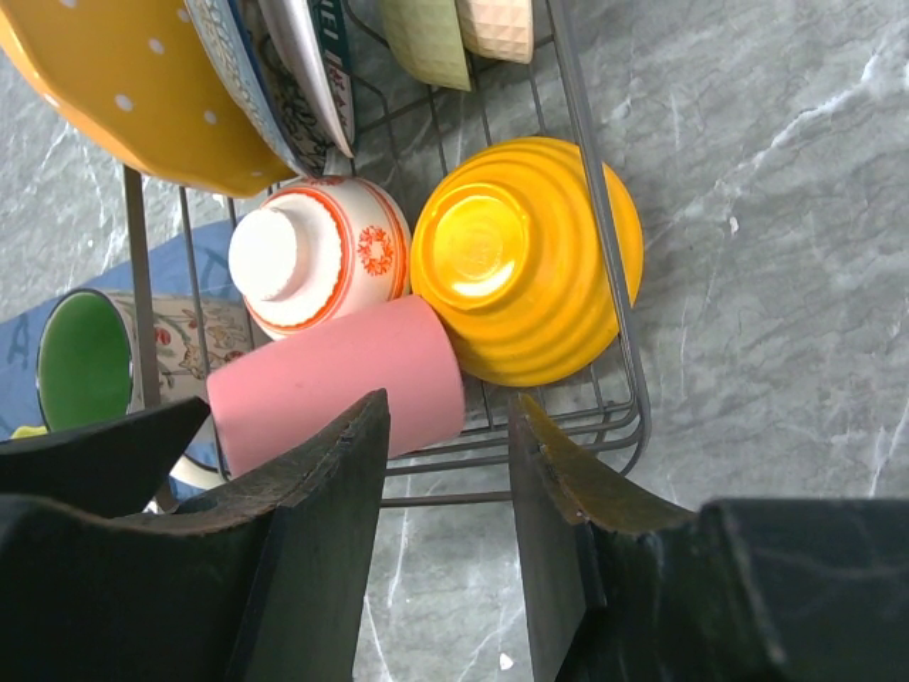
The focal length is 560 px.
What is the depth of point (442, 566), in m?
0.335
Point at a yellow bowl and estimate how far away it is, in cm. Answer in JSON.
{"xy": [506, 262], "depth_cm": 23.9}
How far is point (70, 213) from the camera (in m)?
0.531
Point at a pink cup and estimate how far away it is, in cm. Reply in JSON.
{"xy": [276, 397], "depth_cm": 23.7}
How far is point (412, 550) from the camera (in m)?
0.345
